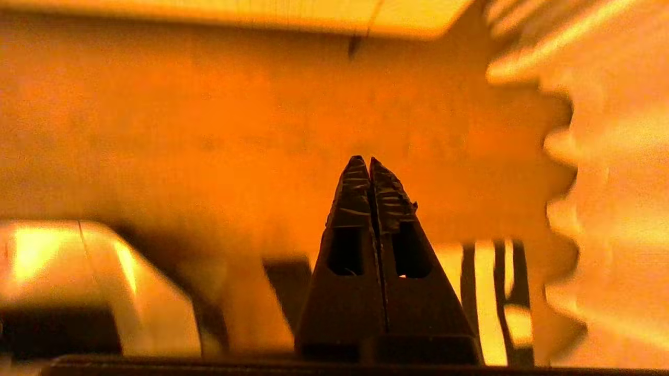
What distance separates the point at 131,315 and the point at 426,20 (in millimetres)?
633

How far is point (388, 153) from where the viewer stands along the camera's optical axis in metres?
0.733

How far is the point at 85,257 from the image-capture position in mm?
431

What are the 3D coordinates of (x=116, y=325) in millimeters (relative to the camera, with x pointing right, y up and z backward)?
(-281, -173, -423)

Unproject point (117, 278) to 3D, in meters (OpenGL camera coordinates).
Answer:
(-0.283, -0.115, -0.430)

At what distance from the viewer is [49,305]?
42.1cm

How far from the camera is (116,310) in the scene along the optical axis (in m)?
0.426

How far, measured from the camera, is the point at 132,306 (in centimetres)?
42.9

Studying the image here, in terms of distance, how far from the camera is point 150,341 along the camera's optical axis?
425mm

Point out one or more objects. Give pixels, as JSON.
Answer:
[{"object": "curtain", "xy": [612, 209]}]

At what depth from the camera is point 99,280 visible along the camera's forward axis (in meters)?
0.428

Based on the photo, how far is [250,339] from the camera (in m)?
0.647
